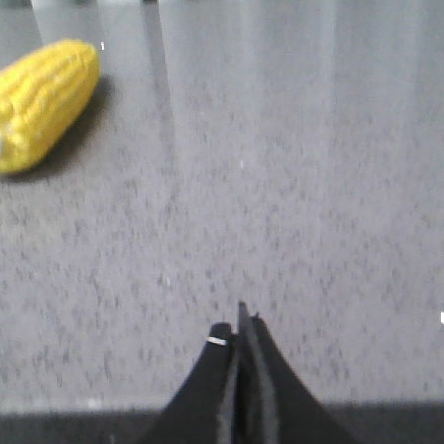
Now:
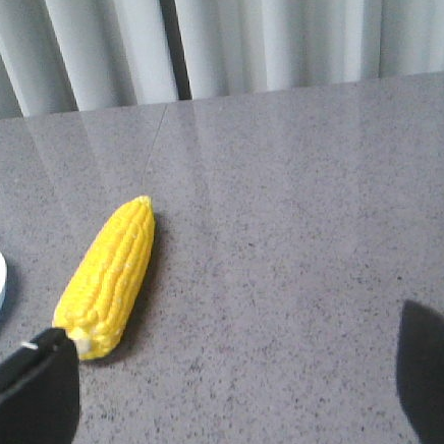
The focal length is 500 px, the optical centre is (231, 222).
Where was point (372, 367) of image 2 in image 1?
[335, 183]
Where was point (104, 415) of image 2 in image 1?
[14, 220]
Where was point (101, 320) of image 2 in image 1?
[17, 113]
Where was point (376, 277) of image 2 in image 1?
[344, 119]
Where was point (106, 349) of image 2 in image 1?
[24, 157]
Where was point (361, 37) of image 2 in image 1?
out of view
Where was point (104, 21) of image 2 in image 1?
out of view
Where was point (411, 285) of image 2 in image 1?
[383, 125]
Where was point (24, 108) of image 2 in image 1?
out of view
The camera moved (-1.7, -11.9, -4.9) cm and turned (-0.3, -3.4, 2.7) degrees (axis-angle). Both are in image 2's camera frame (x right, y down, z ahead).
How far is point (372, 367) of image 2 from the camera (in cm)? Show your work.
Match in image 1: (335, 183)
Lens distortion: small
Without the rotation = (335, 183) rotated by (0.3, 3.4, -2.7) degrees = (364, 174)
Parallax in y = 174 - 367 = -193 px
Pixels from centre = 174 - 222 = -48 px
Depth = (focal length * move down - pixels from centre * move ahead) / parallax = (500 * (-11.9) - (-48) * (-4.9)) / (-193) = (-5950 - 235.2) / (-193) = -6185.2 / (-193) = 32.0 cm
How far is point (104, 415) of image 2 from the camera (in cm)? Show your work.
Match in image 1: (14, 220)
Lens distortion: small
Without the rotation = (14, 220) rotated by (0.3, 3.4, -2.7) degrees = (48, 227)
Parallax in y = 227 - 415 = -188 px
Pixels from centre = 227 - 222 = 5 px
Depth = (focal length * move down - pixels from centre * move ahead) / parallax = (500 * (-11.9) - 5 * (-4.9)) / (-188) = (-5950 - (-24.5)) / (-188) = -5925.5 / (-188) = 31.5 cm
